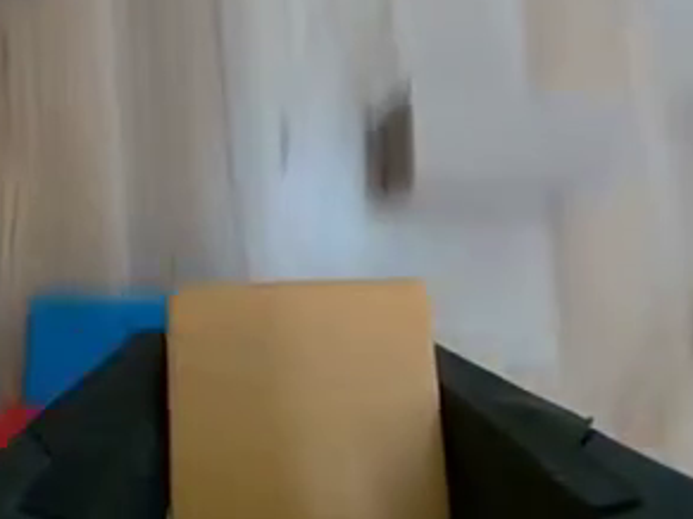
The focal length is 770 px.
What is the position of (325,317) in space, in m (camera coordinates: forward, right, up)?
(0.088, -0.003, -0.007)

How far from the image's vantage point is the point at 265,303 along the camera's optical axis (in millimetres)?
88

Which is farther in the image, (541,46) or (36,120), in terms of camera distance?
(541,46)

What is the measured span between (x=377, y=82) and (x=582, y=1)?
7.3 cm

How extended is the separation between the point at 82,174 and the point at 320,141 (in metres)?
0.074

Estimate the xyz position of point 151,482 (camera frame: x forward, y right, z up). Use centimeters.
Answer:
(8.3, -2.1, -2.4)

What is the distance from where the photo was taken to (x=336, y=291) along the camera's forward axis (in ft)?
0.293

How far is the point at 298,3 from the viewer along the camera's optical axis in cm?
24.0

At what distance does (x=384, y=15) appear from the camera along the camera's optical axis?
0.246 meters

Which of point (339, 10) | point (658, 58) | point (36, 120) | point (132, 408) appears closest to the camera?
point (132, 408)

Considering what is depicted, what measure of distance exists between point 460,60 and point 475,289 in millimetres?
72

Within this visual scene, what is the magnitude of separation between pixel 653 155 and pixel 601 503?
8.65 inches

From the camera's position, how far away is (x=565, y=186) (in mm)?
227

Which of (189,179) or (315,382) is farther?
(189,179)

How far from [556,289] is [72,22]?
171mm

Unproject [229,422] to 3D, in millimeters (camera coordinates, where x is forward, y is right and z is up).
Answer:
(84, -13, -18)

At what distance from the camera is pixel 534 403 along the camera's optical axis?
8.6 centimetres

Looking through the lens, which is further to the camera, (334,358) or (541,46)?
(541,46)

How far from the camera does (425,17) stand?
24.9cm

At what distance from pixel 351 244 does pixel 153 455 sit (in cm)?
16.2

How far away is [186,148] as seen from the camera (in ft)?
0.756

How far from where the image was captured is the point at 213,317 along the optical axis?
8.6cm

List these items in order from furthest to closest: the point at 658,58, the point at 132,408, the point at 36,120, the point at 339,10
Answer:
the point at 658,58 → the point at 339,10 → the point at 36,120 → the point at 132,408
